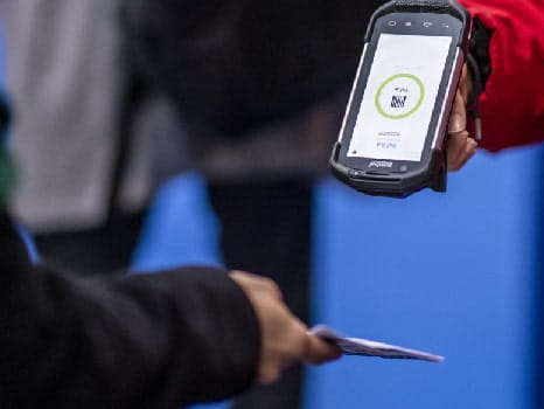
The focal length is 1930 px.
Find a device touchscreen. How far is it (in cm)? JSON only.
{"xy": [399, 97], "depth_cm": 147.1}
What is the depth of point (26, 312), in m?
1.498
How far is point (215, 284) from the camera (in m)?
1.677
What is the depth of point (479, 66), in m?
1.541
